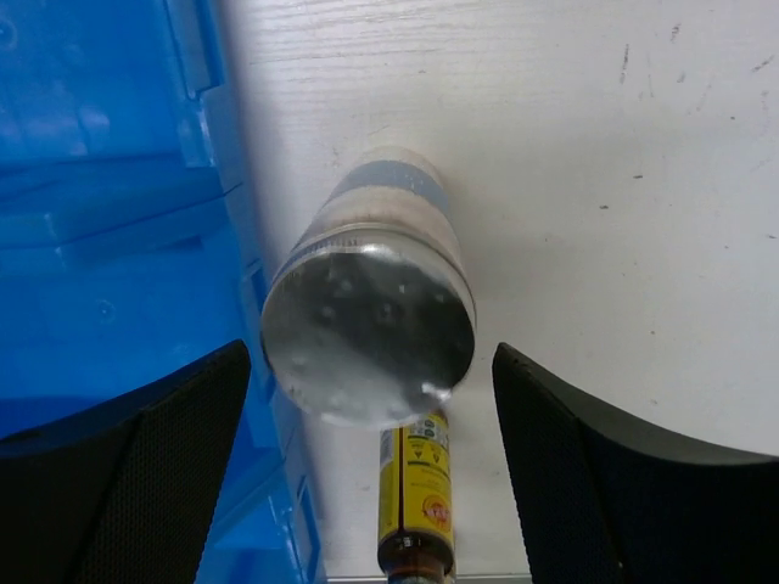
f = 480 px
Input: In which direction and by how much should the end effector translate sideways to align with the blue bin at (130, 267) in inches? Return JSON. Positive means right.
Output: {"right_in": -5.8}
Input: Work out how far the gripper fingertips are from the short silver-lidded jar at (369, 313). I need it in inches. Return JSON.
Output: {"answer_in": 1.3}
Input: What is the depth value of the blue bin at (130, 267) in inches? Return JSON.
Output: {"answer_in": 11.1}
